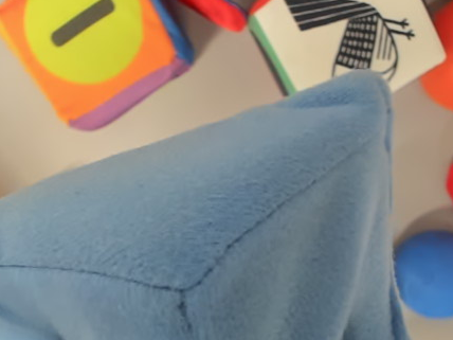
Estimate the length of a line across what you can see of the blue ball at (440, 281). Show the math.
Real span ≈ 5.9 cm
Endpoints: (440, 231), (440, 317)
Span in pixels = 317 - 231 = 86 px
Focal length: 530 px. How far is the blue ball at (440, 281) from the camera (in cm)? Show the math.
Depth = focal length × real span / span in pixels = 530 × 5.9 / 86 = 36.4 cm
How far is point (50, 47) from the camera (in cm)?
29.6
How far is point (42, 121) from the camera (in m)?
0.381
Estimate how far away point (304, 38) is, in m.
0.289
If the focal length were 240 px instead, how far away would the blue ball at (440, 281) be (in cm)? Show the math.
Depth = focal length × real span / span in pixels = 240 × 5.9 / 86 = 16.5 cm
